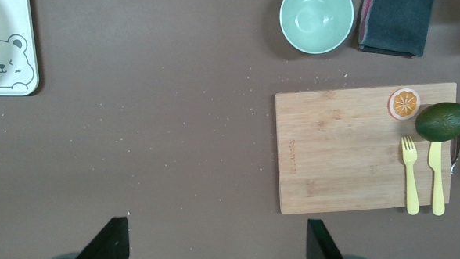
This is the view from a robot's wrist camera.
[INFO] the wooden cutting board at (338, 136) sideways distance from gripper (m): 0.197 to the right
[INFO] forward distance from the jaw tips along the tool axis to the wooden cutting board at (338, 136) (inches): 15.7
